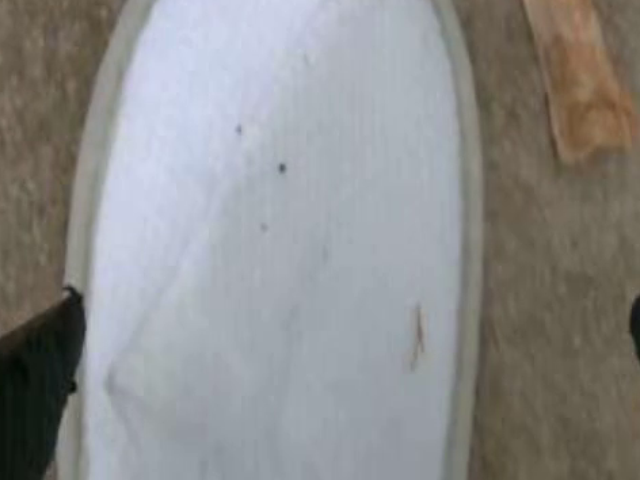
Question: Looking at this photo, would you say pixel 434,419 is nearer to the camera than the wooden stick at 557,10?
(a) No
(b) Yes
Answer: b

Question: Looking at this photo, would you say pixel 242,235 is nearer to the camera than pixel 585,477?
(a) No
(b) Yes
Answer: b

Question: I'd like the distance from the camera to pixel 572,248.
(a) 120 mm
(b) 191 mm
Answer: b

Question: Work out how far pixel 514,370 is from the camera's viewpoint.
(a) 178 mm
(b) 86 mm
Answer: a

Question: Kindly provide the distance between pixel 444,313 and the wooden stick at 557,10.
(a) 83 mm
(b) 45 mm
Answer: a

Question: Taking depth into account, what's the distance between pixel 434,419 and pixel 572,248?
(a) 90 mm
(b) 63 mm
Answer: b

